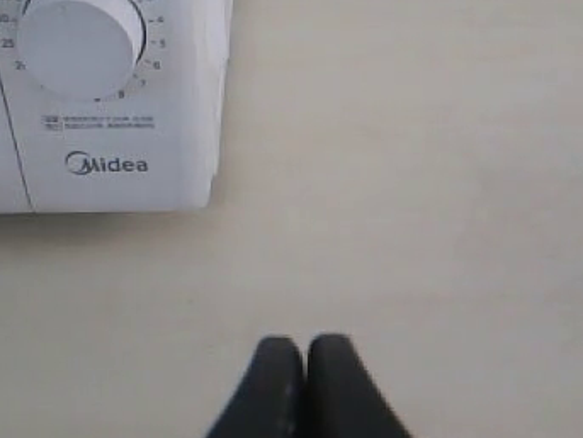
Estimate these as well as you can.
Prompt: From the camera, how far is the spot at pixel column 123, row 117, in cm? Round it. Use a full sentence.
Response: Seen from the camera, the spot at pixel column 123, row 117 lies at a depth of 35 centimeters.

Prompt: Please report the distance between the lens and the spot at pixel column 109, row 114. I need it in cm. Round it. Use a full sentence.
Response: The spot at pixel column 109, row 114 is at a depth of 35 centimeters.

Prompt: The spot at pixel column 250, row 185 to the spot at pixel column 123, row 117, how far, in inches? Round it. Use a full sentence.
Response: Going straight from the spot at pixel column 250, row 185 to the spot at pixel column 123, row 117 covers 4 inches.

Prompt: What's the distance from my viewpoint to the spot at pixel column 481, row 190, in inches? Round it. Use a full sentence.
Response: Measured from the camera, the spot at pixel column 481, row 190 is 17 inches away.

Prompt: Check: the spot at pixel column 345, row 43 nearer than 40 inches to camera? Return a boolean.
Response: true

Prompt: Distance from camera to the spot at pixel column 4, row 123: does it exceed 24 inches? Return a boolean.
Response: false

